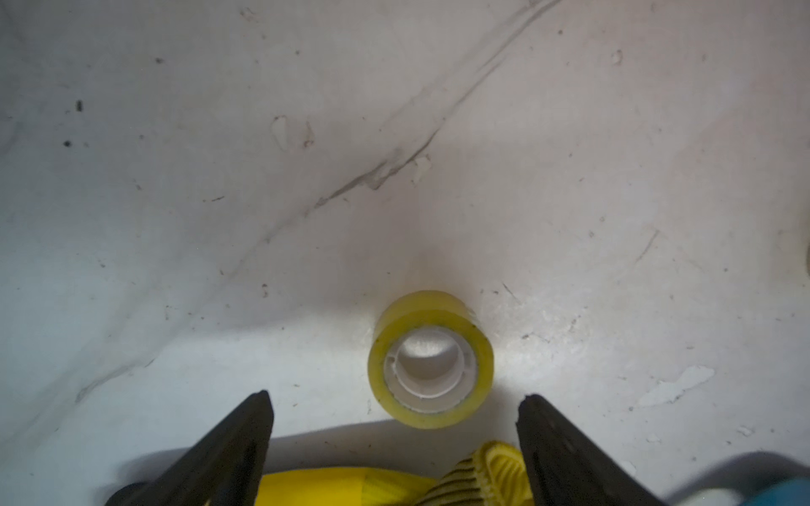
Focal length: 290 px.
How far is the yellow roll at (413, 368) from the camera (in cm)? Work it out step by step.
Actual size ≈ 4.7 cm
Endpoints: (373, 393), (479, 330)
Apparent size = √((479 - 373)² + (393 - 330)²) = 123 px
Distance from the camera = focal length · actual size / apparent size = 290 · 4.7 / 123 = 11.1 cm
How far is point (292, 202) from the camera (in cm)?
11.5
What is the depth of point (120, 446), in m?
0.145
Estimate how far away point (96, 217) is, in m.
0.120
